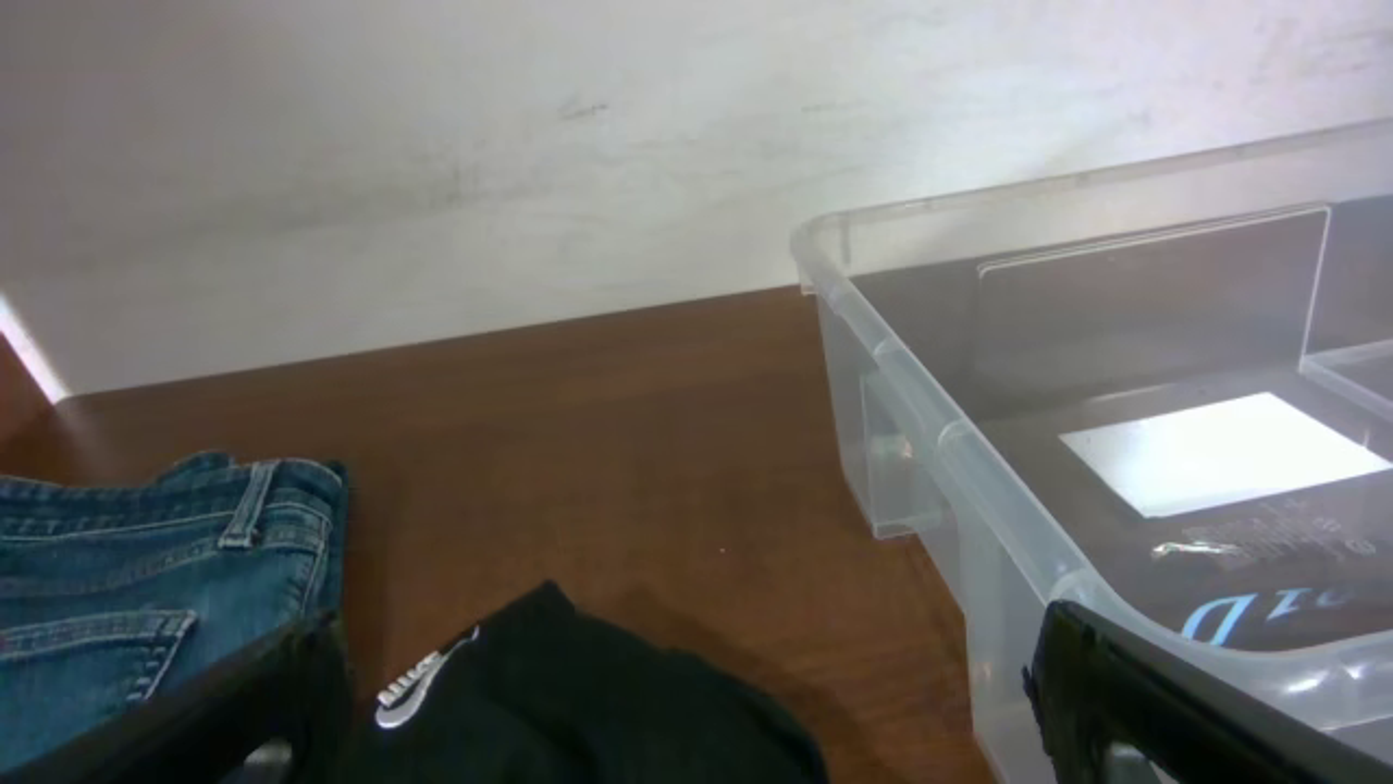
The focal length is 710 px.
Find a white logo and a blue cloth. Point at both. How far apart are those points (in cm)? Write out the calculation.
White logo: pixel (403, 695), depth ≈ 23.4 cm
Blue cloth: pixel (162, 569), depth ≈ 33.2 cm
Difference in the image plane ≈ 15.8 cm
Depth difference = 33.2 − 23.4 = 9.8 cm
Total distance = √(difference in the image plane² + depth difference²) = √(15.8² + 9.8²) = 18.6 cm
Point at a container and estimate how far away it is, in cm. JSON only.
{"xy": [1111, 327], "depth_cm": 38.1}
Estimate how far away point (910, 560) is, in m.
0.329
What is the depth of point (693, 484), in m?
0.403
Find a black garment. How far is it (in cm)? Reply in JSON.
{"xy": [558, 704], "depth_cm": 23.8}
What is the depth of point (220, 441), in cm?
52.9
